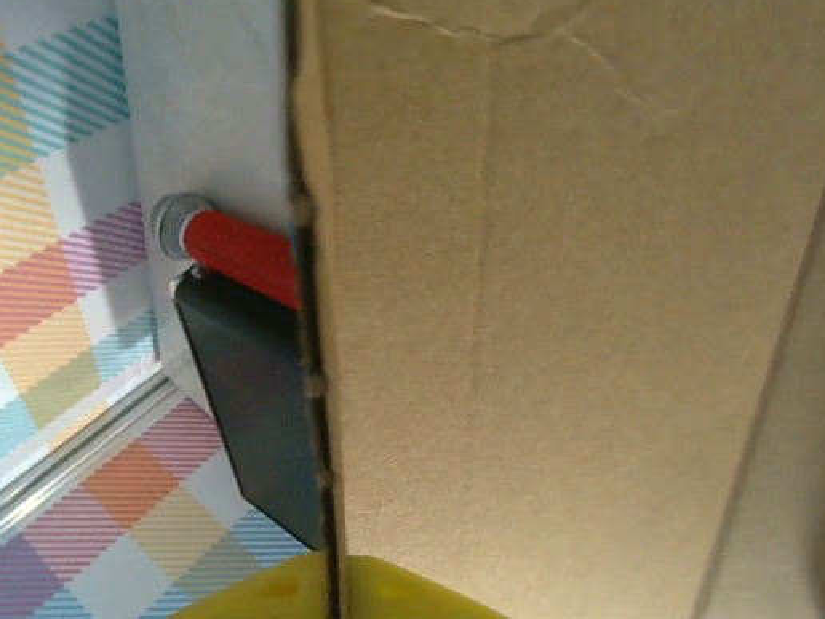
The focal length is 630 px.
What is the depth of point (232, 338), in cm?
44.1
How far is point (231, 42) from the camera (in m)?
0.36
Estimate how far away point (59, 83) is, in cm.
43.3
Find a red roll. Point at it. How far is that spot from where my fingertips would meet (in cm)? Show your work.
Where the fingertips would meet: at (335, 589), depth ≈ 9.3 cm
Red roll: at (245, 258), depth ≈ 42.3 cm
Forward = object depth - fingertip depth = 42.3 - 9.3 = 33.0 cm
Right of the fingertips ≈ -5.5 cm
Down from the fingertips ≈ -9.8 cm
Total distance = √(forward² + right² + down²) = √(33.0² + (-5.5)² + (-9.8)²) = 34.9 cm
